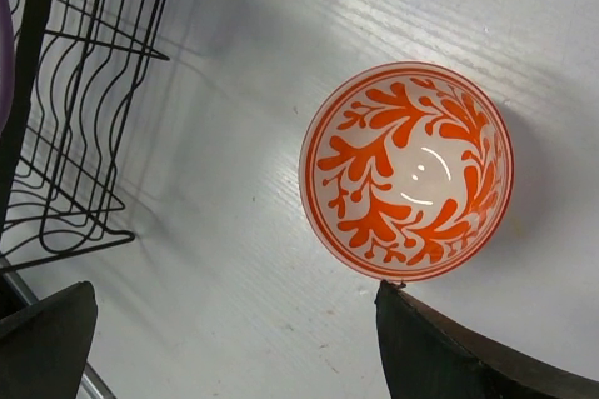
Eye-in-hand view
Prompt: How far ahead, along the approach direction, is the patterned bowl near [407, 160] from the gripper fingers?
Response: approx. 0.145 meters

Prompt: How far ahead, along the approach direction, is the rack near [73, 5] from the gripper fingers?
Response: approx. 0.390 meters

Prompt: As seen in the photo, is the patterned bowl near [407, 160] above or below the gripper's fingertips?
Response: above

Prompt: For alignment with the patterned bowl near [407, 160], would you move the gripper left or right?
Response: right

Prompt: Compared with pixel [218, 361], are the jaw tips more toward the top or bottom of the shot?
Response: top

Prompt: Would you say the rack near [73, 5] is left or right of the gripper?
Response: left

